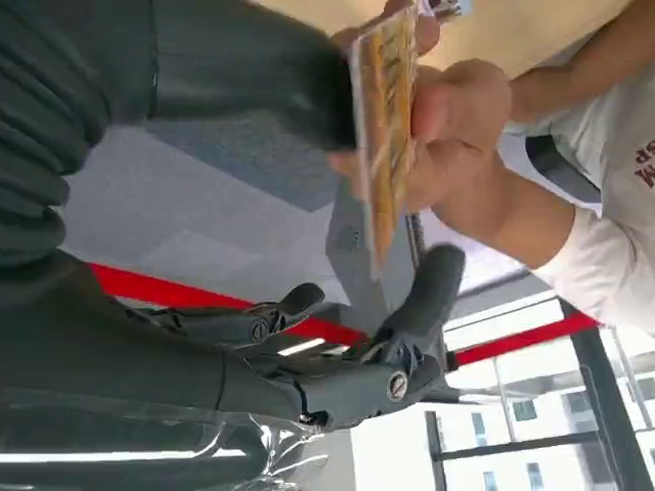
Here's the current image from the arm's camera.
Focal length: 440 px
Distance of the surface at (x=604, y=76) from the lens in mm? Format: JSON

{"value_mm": 484}

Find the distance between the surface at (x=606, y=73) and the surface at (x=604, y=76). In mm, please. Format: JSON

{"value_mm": 4}

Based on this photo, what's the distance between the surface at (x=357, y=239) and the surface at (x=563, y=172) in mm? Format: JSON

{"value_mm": 635}

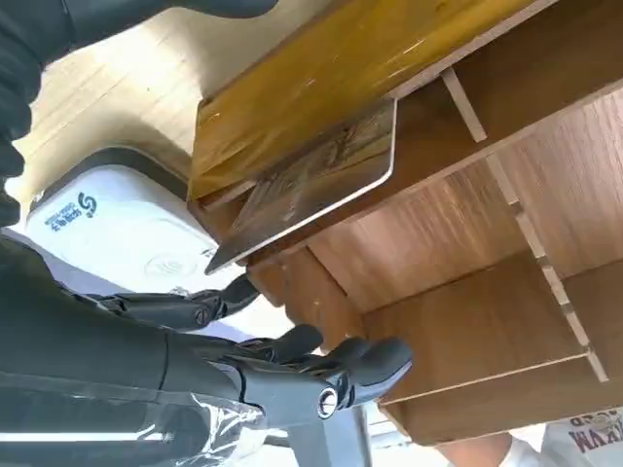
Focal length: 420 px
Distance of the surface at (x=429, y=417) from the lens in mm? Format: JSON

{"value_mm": 222}

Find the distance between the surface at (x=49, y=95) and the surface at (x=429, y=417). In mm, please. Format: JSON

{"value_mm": 248}

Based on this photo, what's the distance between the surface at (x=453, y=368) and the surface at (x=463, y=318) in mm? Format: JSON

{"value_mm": 26}

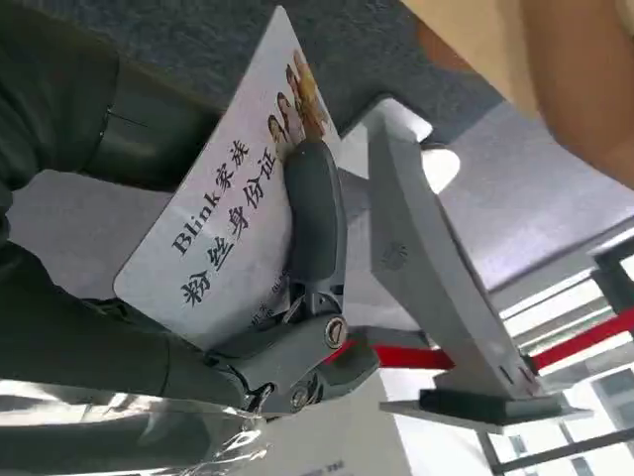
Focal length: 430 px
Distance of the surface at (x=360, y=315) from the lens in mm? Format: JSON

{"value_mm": 2759}

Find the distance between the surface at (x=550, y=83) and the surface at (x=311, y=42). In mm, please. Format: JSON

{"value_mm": 855}

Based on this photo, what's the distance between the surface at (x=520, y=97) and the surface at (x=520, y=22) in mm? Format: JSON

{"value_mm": 93}

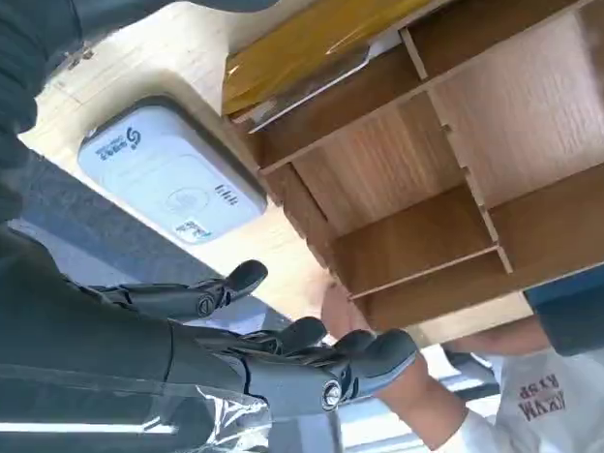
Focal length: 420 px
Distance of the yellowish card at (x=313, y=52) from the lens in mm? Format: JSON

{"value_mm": 212}

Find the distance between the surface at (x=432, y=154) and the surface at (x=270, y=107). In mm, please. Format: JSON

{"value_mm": 119}

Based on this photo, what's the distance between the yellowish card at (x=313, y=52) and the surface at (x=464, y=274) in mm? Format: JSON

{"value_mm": 169}

